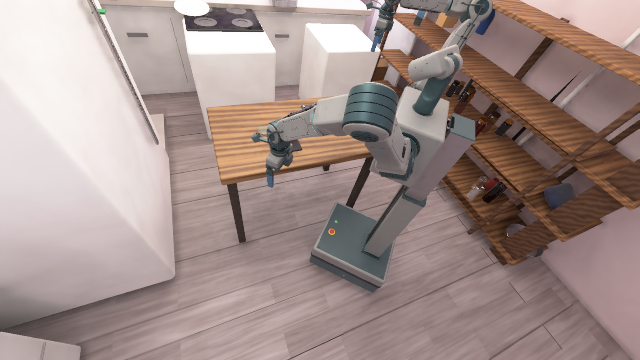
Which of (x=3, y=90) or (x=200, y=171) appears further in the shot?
(x=200, y=171)

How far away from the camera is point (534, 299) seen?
1950 millimetres

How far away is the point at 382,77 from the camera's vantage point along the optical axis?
332.2 centimetres

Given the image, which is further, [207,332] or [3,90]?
[207,332]

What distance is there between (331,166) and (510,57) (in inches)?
70.79

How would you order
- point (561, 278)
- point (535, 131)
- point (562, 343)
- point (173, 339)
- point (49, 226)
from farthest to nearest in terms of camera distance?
1. point (561, 278)
2. point (562, 343)
3. point (535, 131)
4. point (173, 339)
5. point (49, 226)

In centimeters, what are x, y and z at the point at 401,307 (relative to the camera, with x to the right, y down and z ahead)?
(57.5, 90.0, 175.3)

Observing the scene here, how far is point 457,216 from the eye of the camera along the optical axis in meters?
2.350

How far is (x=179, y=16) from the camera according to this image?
2.290m

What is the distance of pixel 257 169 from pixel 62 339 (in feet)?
4.697

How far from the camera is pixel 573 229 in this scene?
1.603m

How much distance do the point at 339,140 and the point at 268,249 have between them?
0.972 metres

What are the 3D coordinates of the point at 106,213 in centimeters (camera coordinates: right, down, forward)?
(-83.8, 13.2, 97.5)

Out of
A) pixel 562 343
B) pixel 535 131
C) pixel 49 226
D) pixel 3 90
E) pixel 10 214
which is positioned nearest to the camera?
pixel 3 90

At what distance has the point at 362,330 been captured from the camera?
1.623 metres

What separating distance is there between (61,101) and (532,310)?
2.947 metres

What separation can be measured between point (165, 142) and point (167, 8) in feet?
3.910

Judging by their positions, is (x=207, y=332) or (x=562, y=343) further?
(x=562, y=343)

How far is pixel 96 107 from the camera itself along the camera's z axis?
1.011 metres

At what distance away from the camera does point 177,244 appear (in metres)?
1.777

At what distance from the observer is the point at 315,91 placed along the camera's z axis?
2.632 meters

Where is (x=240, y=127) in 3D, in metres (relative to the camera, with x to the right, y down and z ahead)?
(-0.472, -0.312, 1.473)

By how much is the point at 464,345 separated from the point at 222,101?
2.615m
